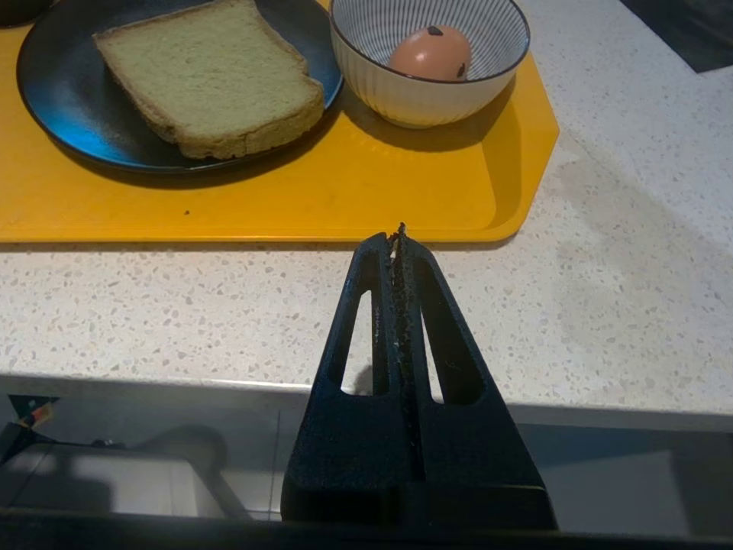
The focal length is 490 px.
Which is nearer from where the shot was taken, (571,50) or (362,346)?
(362,346)

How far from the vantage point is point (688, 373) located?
26.4cm

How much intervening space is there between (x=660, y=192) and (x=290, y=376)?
10.43 inches

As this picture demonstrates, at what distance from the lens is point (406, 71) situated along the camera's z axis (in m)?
0.30

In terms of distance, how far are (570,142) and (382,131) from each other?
129 millimetres

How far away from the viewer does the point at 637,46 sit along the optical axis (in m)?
0.41

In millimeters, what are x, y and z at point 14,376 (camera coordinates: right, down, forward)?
(-167, 48, 222)

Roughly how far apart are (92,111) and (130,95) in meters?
0.03

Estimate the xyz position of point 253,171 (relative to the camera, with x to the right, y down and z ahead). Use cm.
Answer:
(-6.9, -6.2, 29.1)

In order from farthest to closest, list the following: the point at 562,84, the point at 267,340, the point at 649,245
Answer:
1. the point at 562,84
2. the point at 649,245
3. the point at 267,340

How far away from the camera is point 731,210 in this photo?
12.85 inches

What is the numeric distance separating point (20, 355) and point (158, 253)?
80mm

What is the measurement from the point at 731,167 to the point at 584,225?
0.13m

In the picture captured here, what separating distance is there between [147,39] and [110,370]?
212 mm

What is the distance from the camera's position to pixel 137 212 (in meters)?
0.27

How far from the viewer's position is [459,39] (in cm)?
29.6

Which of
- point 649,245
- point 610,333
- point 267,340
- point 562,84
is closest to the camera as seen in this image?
point 267,340

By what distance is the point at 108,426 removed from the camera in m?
1.00

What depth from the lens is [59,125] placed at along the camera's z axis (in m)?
0.27

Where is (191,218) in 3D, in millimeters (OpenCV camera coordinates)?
(-99, -31, 270)

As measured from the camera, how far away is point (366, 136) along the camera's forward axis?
31.6 cm

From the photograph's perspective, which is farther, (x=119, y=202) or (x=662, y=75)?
(x=662, y=75)

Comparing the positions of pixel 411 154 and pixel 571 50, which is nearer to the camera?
pixel 411 154
